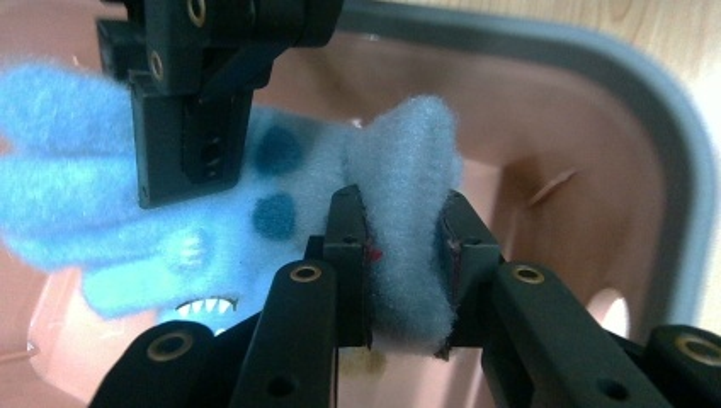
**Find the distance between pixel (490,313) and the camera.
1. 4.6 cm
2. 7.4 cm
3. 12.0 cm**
2

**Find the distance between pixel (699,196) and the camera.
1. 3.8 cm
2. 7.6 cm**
2

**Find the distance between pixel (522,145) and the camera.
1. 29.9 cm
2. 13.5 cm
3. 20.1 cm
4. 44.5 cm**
2

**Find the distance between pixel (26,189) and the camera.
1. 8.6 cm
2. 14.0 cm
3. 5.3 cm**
1

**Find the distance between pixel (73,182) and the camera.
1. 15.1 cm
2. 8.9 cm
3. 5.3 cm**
2

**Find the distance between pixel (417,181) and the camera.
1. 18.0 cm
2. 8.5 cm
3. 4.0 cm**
2

